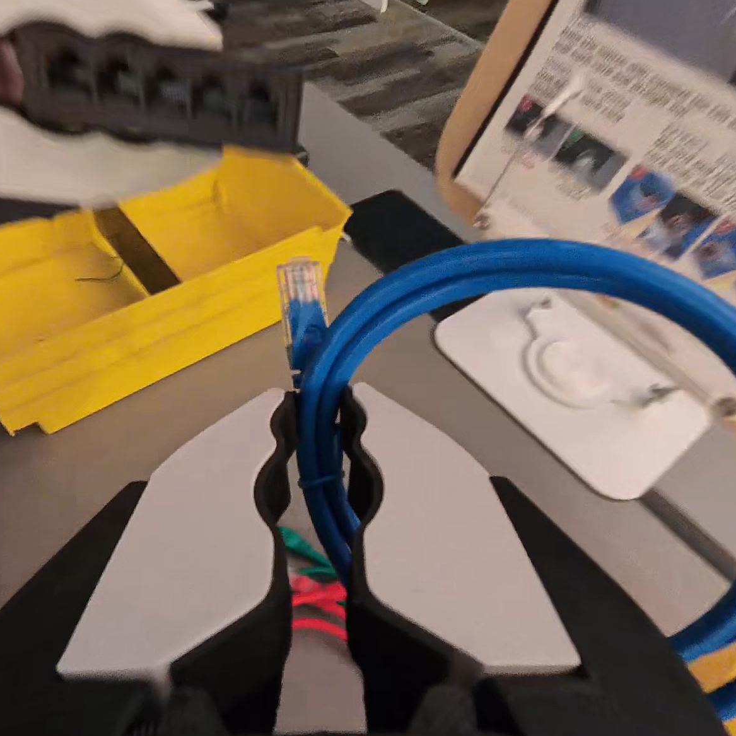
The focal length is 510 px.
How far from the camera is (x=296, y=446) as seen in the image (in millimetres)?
129

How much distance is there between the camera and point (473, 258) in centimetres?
11.1

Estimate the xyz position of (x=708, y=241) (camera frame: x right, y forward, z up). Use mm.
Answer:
(190, 314, 68)

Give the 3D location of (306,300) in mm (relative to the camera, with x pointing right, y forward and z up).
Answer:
(-17, 136, 17)

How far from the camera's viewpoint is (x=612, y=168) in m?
0.34

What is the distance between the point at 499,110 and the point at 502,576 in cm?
37.0

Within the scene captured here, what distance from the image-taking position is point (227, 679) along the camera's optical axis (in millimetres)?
64

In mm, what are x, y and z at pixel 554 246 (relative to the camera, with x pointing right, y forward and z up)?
(36, 107, 23)

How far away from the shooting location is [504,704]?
5.8 cm

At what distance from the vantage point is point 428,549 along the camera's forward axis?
79 millimetres

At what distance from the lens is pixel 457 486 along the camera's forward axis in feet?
0.31

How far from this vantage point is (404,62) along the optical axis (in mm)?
2724

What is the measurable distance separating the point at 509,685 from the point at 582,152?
0.35m

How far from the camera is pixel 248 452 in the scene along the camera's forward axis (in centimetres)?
10.0
